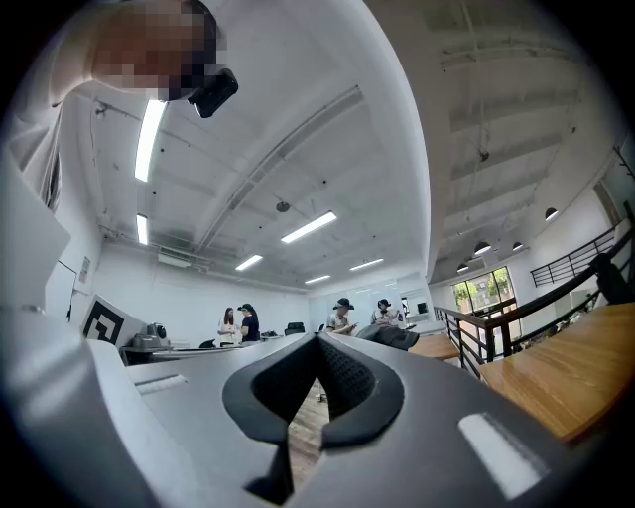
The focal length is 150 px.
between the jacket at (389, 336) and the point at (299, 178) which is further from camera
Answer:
The point at (299, 178), it's more distant.
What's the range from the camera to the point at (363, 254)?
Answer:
That's 5.891 m.
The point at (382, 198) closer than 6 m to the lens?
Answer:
yep
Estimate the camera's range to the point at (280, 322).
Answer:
Its depth is about 5.689 m.
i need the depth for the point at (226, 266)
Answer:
I'd say 4.456 m.
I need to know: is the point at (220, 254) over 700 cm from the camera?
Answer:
nope
